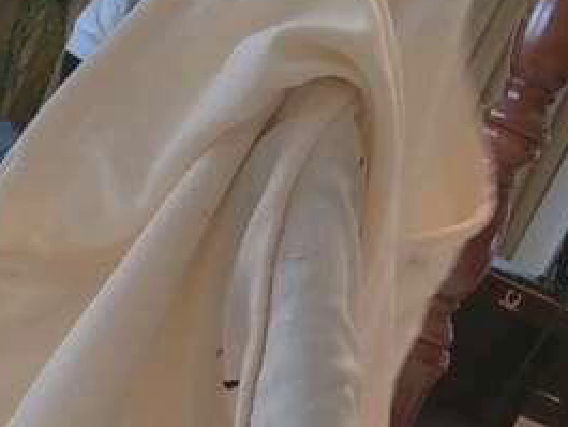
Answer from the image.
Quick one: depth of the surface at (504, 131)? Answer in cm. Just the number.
90.5
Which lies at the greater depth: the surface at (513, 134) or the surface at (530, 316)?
surface at (530, 316)
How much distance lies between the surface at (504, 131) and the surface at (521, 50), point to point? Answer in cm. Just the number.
8.3
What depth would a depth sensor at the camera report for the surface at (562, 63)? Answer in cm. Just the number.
89.1
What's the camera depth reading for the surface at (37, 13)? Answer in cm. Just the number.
461.5
